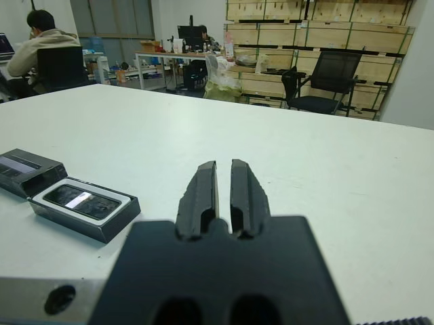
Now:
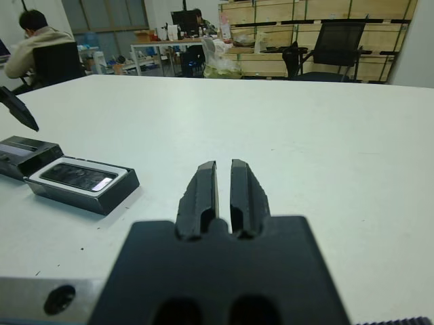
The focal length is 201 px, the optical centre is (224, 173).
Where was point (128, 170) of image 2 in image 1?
[131, 198]
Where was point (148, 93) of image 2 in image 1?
[151, 110]
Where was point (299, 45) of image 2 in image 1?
[298, 70]
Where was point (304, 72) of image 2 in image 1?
[301, 95]
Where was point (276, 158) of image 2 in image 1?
[272, 192]
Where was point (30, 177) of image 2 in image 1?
[34, 198]
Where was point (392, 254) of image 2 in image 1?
[373, 302]
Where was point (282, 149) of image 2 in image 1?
[278, 183]
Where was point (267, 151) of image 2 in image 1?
[264, 184]
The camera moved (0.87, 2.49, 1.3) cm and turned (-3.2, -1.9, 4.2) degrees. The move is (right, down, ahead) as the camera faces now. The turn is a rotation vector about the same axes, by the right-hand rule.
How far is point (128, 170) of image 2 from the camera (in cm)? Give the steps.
Same point in image 1: (131, 198)
Lens distortion: small
Without the rotation = (131, 198) rotated by (3.2, 1.9, -4.2) degrees = (141, 193)
Disparity in y = 193 - 170 = 23 px
Pixels from centre = 193 - 173 = 20 px
Depth = (focal length * move down - pixels from centre * move ahead) / disparity = (201 * 2.49 - 20 * 1.3) / 23 = (500.49 - 26) / 23 = 474.49 / 23 = 20.6 cm
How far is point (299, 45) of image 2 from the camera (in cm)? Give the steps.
Same point in image 1: (298, 70)
Lens distortion: small
Without the rotation = (298, 70) rotated by (3.2, 1.9, -4.2) degrees = (300, 48)
Disparity in y = 48 - 45 = 3 px, too small to triangulate
Estimated depth ~ 238.2 cm
